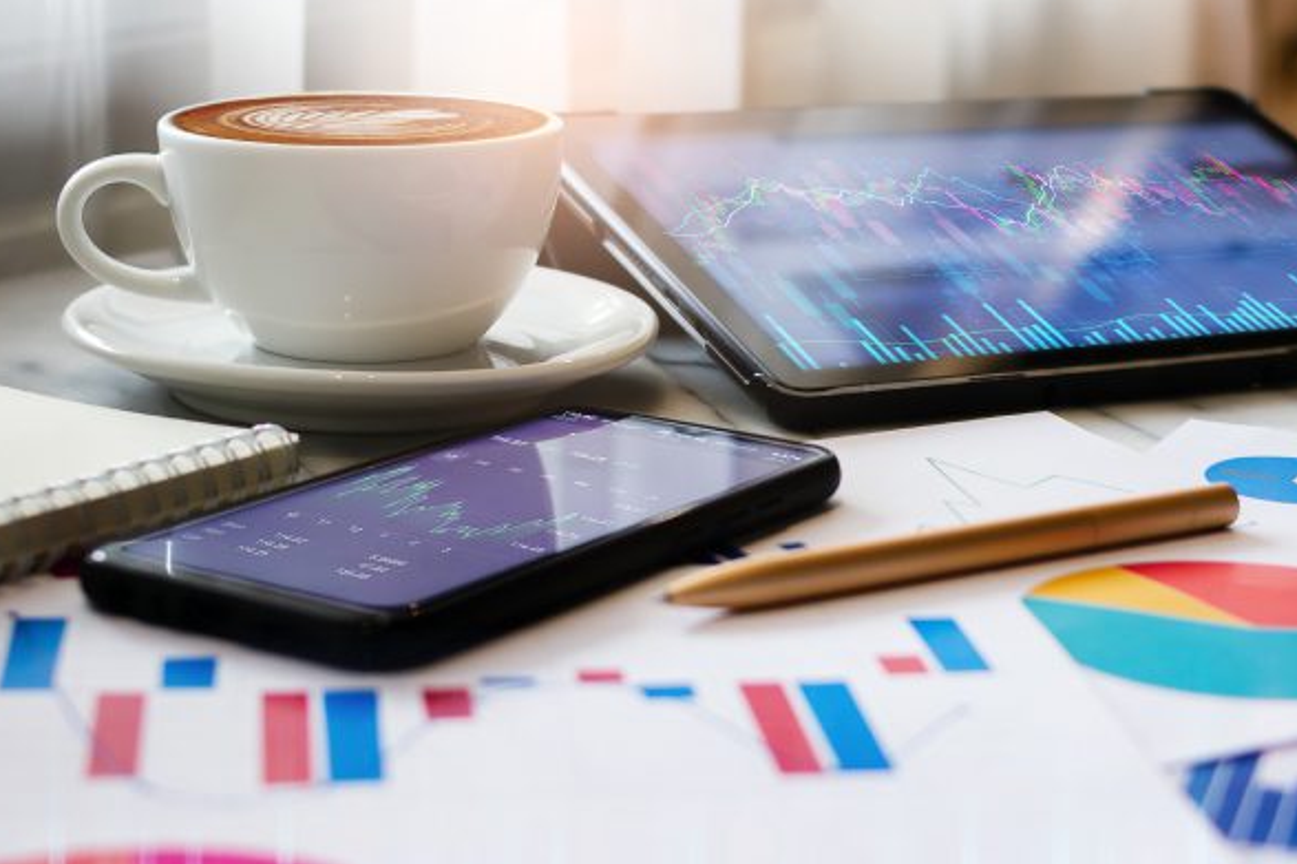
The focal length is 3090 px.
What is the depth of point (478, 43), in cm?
100.7
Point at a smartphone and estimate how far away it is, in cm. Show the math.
Location: (458, 535)
Edge pixels: (100, 608), (836, 462)
Span in the image = √((836 − 100)² + (608 − 462)²) = 750 px
True span ≈ 15.4 cm
Distance = focal length × true span ÷ span in the image = 3090 × 15.4 ÷ 750 = 63.4 cm
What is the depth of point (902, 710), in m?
0.58
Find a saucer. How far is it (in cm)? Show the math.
Location: (370, 396)
Edge pixels: (78, 343), (644, 348)
Span in the image = √((644 − 78)² + (348 − 343)²) = 566 px
True span ≈ 13.5 cm
Distance = focal length × true span ÷ span in the image = 3090 × 13.5 ÷ 566 = 73.7 cm
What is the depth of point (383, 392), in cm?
71.4
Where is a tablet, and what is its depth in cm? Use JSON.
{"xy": [1024, 250], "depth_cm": 84.2}
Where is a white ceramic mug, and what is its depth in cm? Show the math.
Location: (339, 217)
Edge pixels: (60, 217), (551, 217)
Span in the image = 551 − 60 = 491 px
True span ≈ 11.6 cm
Distance = focal length × true span ÷ span in the image = 3090 × 11.6 ÷ 491 = 73.0 cm
